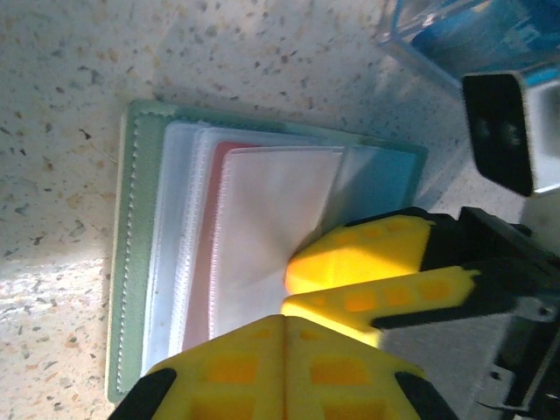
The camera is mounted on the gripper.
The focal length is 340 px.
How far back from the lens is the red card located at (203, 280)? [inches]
approx. 4.9 inches
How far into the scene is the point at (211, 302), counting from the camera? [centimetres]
approx. 13.0 centimetres
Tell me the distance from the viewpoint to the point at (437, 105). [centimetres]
approx. 19.2 centimetres
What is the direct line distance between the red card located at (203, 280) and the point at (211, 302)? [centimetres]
approx. 1.0 centimetres
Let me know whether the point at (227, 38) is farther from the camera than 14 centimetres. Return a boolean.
false
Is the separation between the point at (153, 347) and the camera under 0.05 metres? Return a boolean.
false
